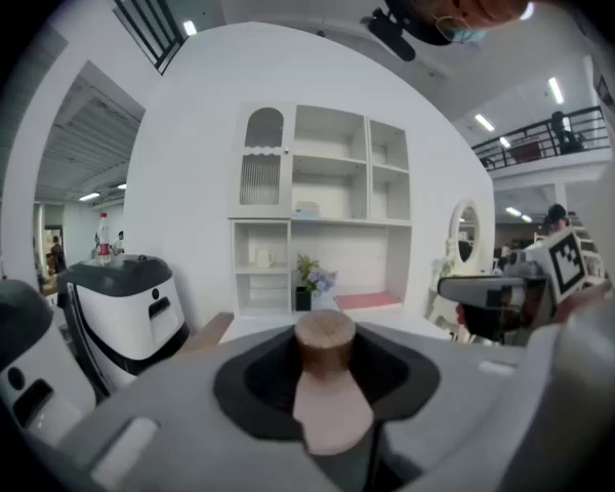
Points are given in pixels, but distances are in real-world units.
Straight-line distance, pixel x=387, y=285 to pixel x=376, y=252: 26cm.
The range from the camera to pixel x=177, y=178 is 89cm.
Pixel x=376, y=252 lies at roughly 107cm from the camera.
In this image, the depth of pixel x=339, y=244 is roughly 104cm.
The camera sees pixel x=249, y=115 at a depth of 65cm.
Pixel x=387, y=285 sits 104cm from the camera.
